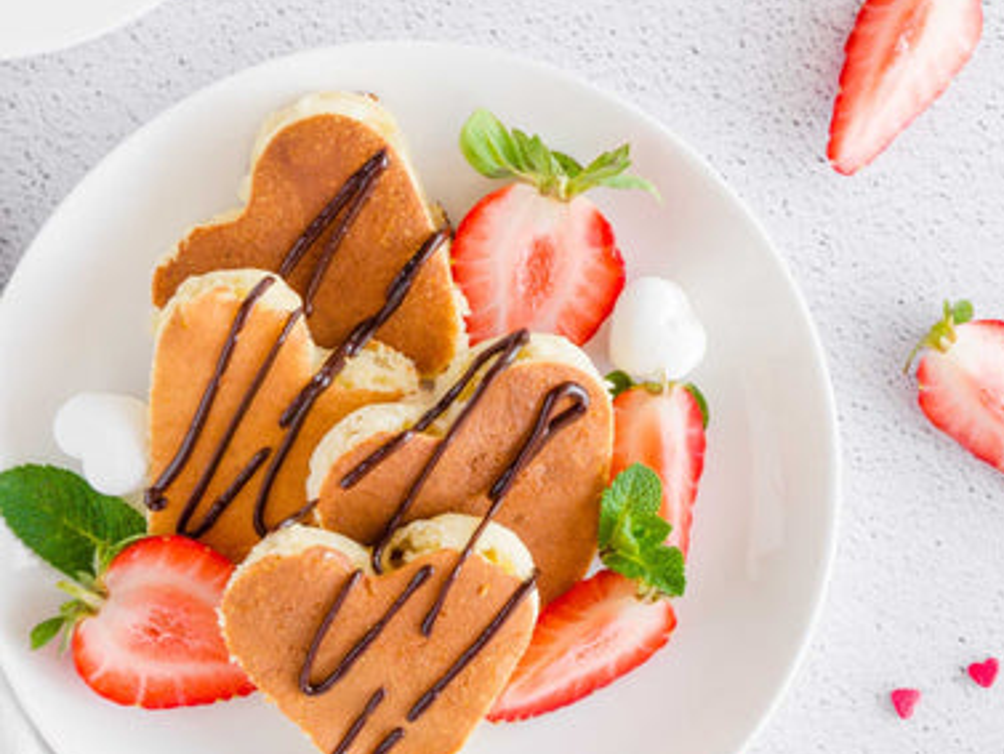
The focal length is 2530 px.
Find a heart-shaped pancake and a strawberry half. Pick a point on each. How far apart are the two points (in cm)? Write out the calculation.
Heart-shaped pancake: pixel (384, 640), depth ~ 56.8 cm
Strawberry half: pixel (906, 43), depth ~ 59.6 cm
Gap in the image plane ~ 18.3 cm
Depth gap = 59.6 - 56.8 = 2.8 cm
Total distance = sqrt(gap in the image plane**2 + depth gap**2) = sqrt(18.3**2 + 2.8**2) = 18.5 cm
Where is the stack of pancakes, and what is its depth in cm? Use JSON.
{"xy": [366, 451], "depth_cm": 55.7}
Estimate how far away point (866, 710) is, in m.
0.62
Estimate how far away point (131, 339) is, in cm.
58.0
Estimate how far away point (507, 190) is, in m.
0.57
